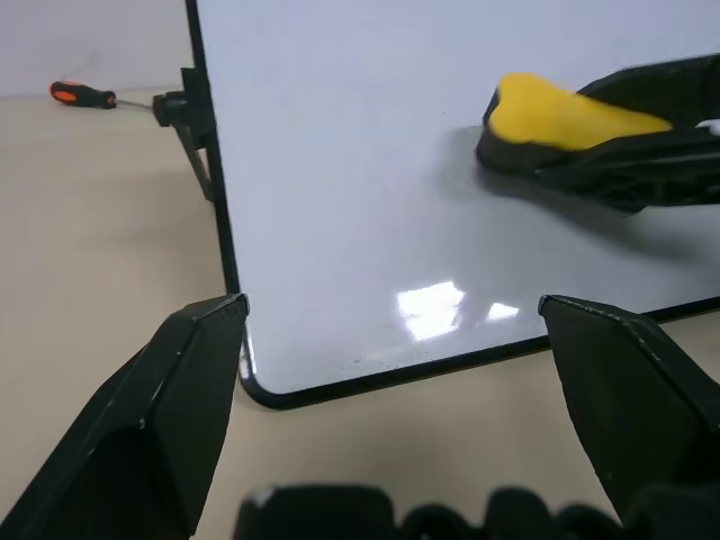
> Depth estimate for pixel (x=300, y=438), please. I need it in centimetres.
Around 15.8 centimetres.
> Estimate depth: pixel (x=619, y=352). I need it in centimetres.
Around 7.5 centimetres.
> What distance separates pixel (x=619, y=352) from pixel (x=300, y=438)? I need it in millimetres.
Around 115 millimetres.
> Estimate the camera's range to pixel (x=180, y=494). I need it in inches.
Around 2.6 inches.
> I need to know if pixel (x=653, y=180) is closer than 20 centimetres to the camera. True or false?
True.
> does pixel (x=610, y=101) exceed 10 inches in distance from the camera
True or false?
False.
